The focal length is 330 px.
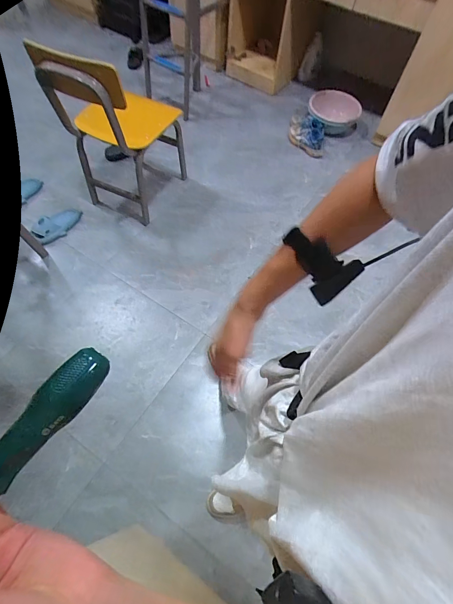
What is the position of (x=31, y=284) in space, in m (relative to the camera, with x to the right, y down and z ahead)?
(-0.867, -0.079, 1.490)

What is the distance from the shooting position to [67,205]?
5.761ft

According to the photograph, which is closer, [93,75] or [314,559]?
[314,559]

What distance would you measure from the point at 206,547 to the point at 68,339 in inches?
35.24

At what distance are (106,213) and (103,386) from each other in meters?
0.879

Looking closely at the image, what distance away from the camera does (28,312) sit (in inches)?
55.49

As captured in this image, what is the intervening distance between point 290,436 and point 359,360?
0.337ft

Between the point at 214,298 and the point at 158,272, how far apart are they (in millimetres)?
289

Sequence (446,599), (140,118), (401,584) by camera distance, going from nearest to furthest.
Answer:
1. (446,599)
2. (401,584)
3. (140,118)

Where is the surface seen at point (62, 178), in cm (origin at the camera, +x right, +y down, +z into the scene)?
(-85.0, -63.8, 173.6)

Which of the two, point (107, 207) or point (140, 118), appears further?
point (107, 207)

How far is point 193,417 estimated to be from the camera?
1251 millimetres

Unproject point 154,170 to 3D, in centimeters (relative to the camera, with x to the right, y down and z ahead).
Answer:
(-39.4, -71.7, 182.3)

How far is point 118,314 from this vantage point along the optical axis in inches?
55.56

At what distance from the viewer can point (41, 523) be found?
105.9 centimetres

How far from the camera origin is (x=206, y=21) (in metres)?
2.123

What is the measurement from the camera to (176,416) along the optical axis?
1.252m

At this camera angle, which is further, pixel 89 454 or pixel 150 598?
pixel 89 454

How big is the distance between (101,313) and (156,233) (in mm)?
490

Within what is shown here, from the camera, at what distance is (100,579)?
0.189 m

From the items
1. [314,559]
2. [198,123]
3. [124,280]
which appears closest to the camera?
[314,559]

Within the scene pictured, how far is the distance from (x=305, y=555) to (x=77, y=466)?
3.701 ft

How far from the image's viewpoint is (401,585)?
16.9 centimetres
